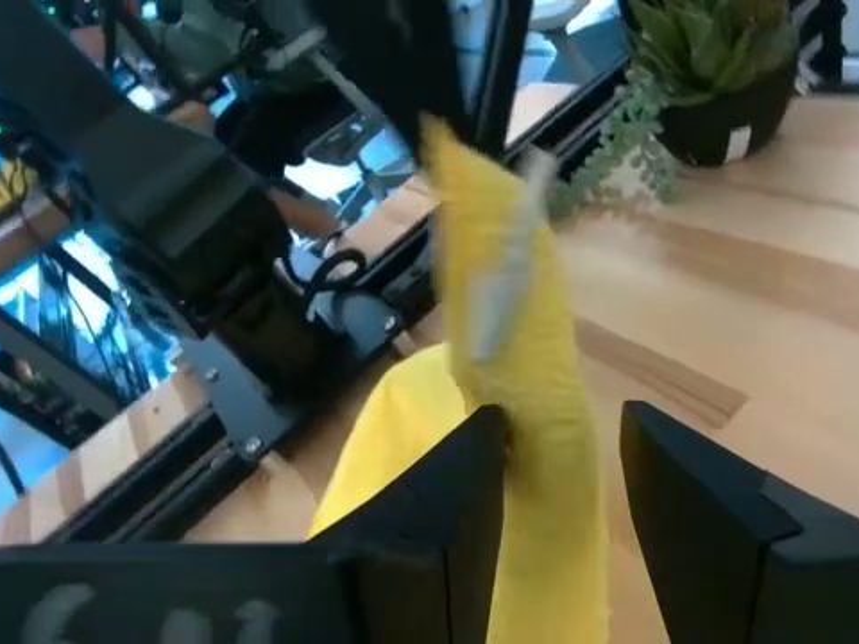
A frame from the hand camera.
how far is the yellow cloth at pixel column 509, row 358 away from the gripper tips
1.7 cm
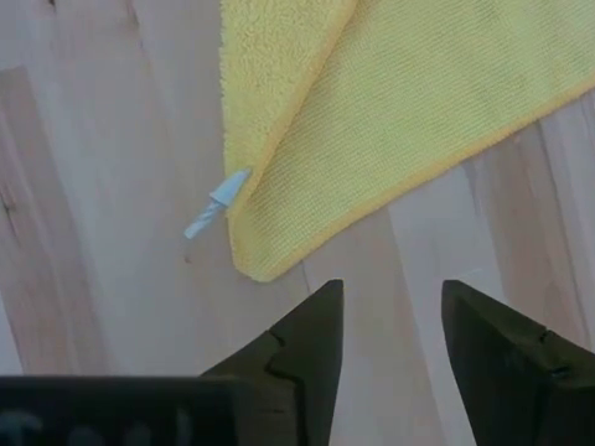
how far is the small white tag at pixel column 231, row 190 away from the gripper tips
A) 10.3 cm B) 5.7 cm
A
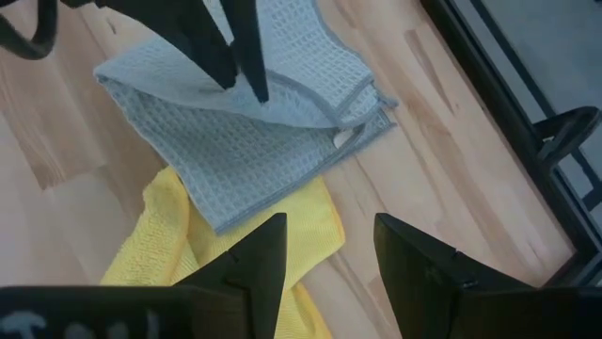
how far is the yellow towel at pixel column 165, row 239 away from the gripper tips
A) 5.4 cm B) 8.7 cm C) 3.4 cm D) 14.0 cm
D
